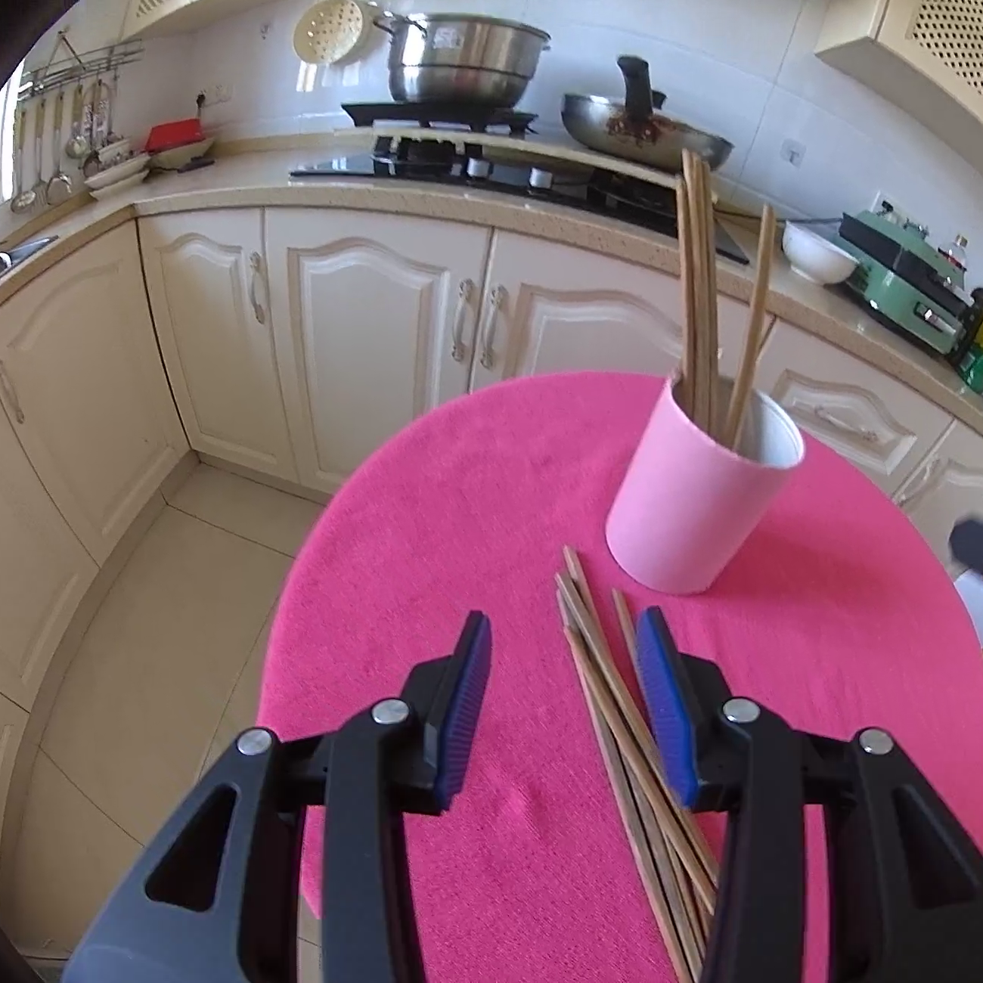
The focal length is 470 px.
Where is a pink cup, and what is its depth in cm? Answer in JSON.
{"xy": [689, 503], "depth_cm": 21.9}
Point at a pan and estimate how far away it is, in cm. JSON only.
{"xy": [626, 128], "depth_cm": 52.0}
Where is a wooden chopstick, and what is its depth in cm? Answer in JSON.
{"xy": [739, 410], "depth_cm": 24.0}
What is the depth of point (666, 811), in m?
0.175
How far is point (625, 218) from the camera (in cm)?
56.8
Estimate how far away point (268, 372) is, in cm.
76.2
